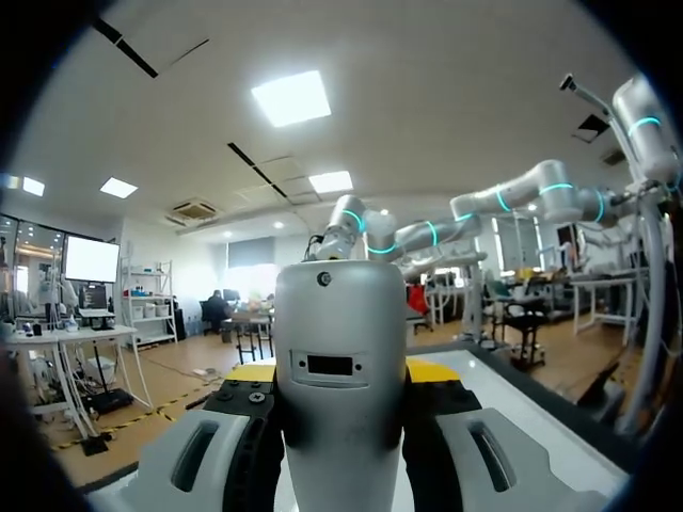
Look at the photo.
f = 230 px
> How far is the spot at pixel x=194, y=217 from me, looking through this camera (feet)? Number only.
12.5
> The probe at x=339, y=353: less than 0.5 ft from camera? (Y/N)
Y.
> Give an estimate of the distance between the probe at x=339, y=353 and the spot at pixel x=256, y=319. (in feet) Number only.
7.3
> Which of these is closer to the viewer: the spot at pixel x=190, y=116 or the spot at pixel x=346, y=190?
spot at pixel x=190, y=116
